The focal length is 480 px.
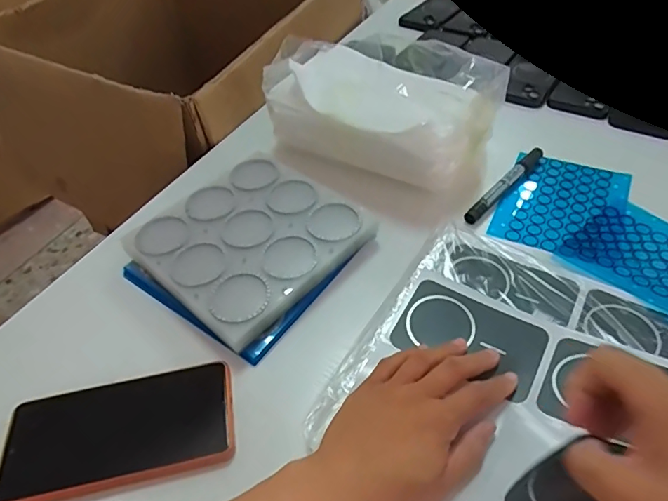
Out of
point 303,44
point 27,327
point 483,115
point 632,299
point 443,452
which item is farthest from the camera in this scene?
point 303,44

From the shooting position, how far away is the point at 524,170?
0.518 m

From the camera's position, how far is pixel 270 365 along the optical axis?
0.403 m

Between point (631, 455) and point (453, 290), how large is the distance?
0.651 feet

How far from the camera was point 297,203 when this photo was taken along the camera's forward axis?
47.5cm

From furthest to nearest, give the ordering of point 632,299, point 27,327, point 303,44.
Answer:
point 303,44 → point 27,327 → point 632,299

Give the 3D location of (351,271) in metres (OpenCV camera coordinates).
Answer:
(0.016, 0.020, 0.456)

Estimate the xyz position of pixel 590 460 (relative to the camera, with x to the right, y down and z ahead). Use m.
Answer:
(0.127, 0.104, 0.239)

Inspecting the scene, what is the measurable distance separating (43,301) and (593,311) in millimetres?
487

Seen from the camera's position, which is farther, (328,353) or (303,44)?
(303,44)

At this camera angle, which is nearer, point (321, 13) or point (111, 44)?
point (321, 13)

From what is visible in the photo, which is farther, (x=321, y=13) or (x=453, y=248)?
(x=321, y=13)

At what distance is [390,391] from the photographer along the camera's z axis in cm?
32.6

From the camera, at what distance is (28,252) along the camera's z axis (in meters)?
1.678

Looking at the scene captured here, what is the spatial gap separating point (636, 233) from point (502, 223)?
122 mm

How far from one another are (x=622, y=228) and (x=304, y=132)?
32.9cm

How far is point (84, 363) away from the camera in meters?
0.474

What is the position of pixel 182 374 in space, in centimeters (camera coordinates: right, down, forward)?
(-12.0, 9.8, 38.1)

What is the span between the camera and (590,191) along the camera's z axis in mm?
504

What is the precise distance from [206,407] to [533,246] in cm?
32.6

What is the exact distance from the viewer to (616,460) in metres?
0.232

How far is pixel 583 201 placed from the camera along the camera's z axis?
19.44 inches

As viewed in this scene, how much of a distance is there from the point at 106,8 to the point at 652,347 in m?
1.055
